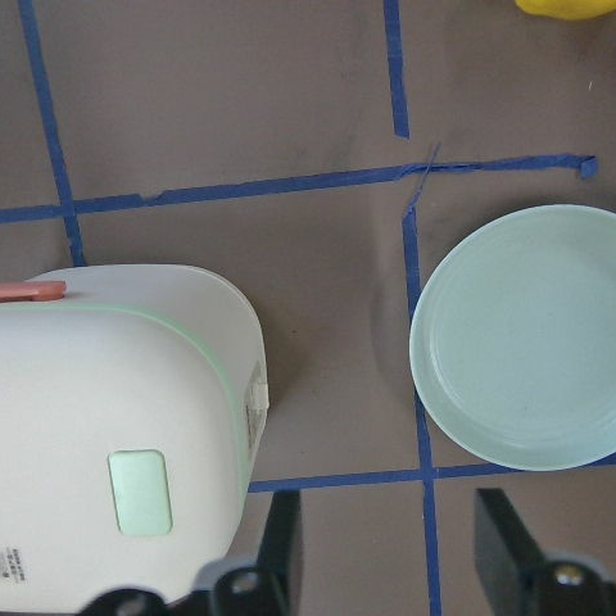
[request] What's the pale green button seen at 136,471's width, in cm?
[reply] 2.5 cm
